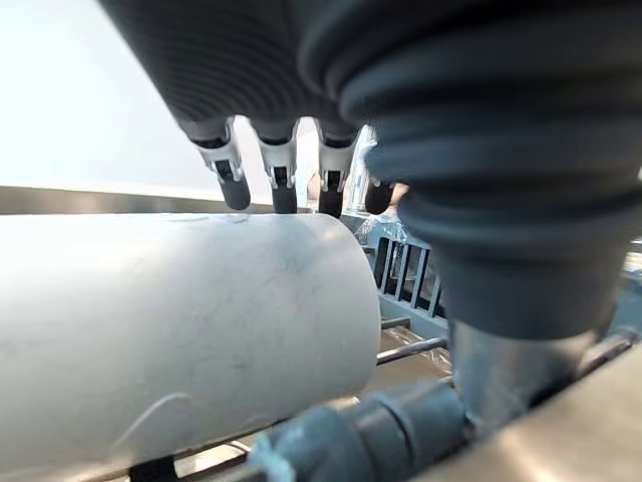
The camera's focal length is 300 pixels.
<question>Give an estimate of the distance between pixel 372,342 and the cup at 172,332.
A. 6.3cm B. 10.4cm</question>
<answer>A</answer>
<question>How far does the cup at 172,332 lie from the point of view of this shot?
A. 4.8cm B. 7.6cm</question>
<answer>B</answer>
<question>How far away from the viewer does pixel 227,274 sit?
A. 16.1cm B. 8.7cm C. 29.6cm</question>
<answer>B</answer>
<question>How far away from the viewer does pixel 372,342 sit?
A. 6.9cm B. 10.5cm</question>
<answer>B</answer>
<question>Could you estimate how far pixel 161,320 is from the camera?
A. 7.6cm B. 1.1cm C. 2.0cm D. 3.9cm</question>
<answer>A</answer>
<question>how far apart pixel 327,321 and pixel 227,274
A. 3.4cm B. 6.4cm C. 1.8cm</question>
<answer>A</answer>
